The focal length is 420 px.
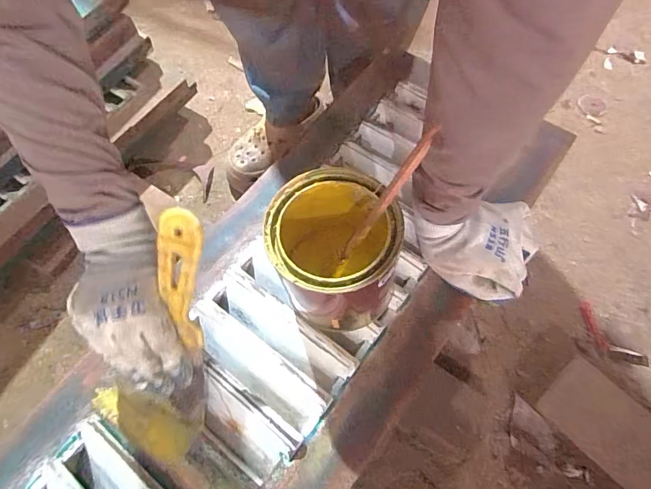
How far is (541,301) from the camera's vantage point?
0.77m

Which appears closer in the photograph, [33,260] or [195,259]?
[195,259]

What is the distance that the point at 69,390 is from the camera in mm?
415

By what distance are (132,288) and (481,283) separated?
0.32m

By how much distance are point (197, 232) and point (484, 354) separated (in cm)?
58.4

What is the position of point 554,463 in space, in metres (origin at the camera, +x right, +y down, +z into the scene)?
(0.358, 0.342, 0.645)

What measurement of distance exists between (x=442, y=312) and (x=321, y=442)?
0.17 meters

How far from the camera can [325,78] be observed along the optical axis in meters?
0.89

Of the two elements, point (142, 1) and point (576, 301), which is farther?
point (142, 1)

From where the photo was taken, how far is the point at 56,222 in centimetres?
81.4

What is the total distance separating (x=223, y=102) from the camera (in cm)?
98.5

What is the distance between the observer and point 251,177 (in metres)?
0.84

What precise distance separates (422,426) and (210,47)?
961mm

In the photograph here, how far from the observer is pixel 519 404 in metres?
0.67

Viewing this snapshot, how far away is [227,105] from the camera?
98.4 cm

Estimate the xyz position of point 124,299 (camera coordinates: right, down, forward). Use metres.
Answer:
(-0.162, 0.044, 0.346)

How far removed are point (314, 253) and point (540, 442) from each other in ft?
1.68

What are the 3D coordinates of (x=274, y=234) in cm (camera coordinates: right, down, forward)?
(-4.1, -0.8, 34.1)

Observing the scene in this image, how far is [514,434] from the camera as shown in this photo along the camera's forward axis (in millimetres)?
670

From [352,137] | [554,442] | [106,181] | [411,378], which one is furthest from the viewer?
[554,442]

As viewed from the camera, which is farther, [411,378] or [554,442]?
[554,442]

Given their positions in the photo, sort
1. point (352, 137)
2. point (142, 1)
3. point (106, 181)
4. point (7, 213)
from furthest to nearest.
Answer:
point (142, 1), point (7, 213), point (352, 137), point (106, 181)

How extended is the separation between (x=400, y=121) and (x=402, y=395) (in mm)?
330
